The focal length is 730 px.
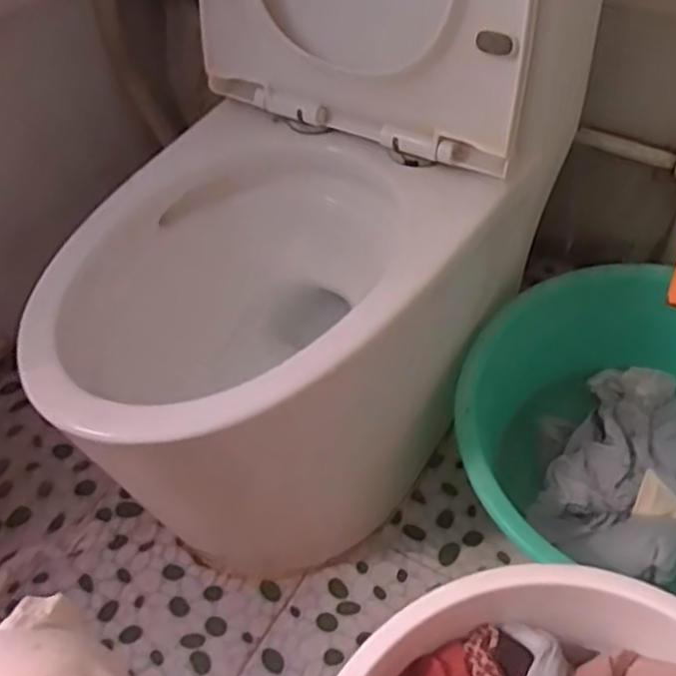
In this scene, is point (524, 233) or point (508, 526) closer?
point (508, 526)

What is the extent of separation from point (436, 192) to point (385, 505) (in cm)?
38.4

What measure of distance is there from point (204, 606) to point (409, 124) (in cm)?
58.0

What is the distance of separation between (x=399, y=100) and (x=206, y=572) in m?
0.576

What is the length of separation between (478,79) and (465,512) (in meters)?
0.512

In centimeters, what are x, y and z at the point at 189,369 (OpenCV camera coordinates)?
(-15.7, 3.4, 80.4)

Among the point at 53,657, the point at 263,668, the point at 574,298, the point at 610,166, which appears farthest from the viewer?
the point at 610,166

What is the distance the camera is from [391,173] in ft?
2.546

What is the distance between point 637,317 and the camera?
36.47 inches

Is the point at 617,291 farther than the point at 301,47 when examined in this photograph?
Yes

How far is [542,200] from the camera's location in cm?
86.4

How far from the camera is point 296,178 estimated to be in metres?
0.863

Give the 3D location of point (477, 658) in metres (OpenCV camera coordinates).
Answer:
(0.095, 0.217, 0.490)

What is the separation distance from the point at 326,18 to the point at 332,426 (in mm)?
409

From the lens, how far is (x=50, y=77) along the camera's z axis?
3.291ft

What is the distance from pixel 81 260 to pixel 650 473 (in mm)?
656

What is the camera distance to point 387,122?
754mm

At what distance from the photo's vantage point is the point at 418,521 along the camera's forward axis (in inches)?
35.33

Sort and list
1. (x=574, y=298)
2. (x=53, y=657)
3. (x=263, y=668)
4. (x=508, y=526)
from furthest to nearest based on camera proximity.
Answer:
(x=574, y=298) > (x=263, y=668) > (x=508, y=526) > (x=53, y=657)

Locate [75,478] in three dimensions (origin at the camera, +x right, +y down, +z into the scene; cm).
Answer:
(-32.5, 17.6, 95.5)

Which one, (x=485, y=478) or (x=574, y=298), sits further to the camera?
(x=574, y=298)

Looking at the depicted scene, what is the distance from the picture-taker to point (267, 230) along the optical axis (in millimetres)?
856

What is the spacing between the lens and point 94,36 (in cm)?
101.9
